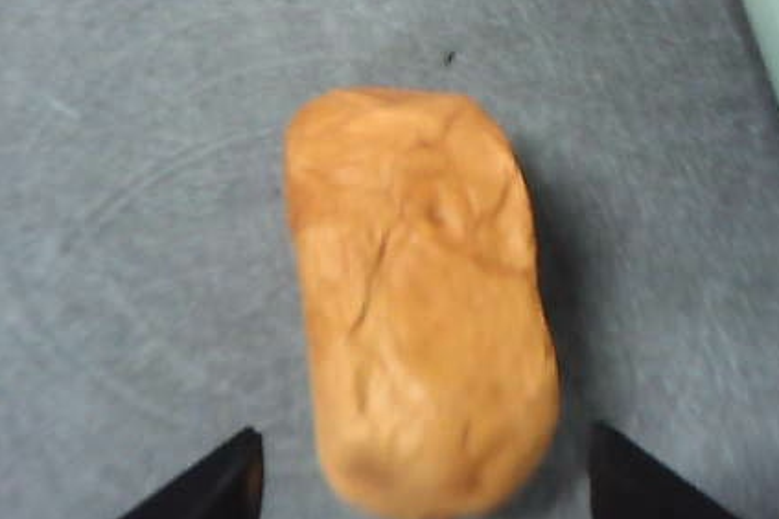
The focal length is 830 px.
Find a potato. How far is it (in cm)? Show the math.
Location: (420, 299)
Opposite edges: (305, 316), (539, 286)
Span in the image = sqrt((539 - 305)**2 + (316 - 286)**2) = 236 px
Actual span ~ 4.5 cm
Depth = focal length * actual span / span in the image = 830 * 4.5 / 236 = 15.8 cm
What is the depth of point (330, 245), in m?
0.15
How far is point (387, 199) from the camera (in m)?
0.16
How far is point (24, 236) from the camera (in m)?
0.20
